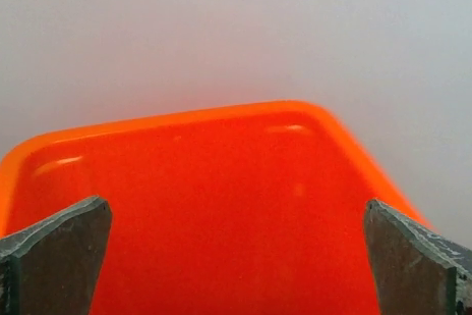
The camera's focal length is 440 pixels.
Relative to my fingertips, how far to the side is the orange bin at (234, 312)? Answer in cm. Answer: The horizontal offset in the image from the tool tip to the orange bin at (234, 312) is 1.8 centimetres to the left.
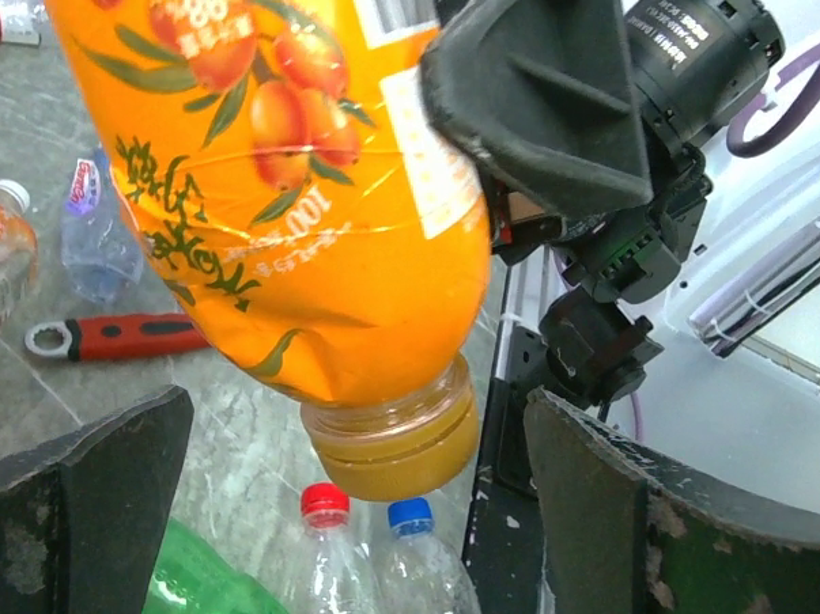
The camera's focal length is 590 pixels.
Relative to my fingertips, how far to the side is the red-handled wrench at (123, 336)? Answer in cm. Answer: The horizontal offset in the image from the tool tip to the red-handled wrench at (123, 336) is 18.5 centimetres to the left.
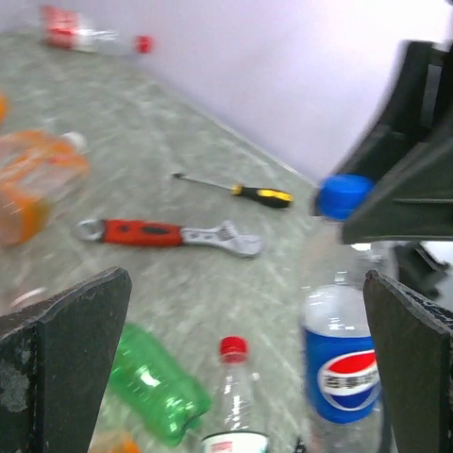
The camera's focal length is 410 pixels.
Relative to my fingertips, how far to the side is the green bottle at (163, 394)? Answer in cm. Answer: The horizontal offset in the image from the tool tip to the green bottle at (163, 394) is 8.2 centimetres to the left.
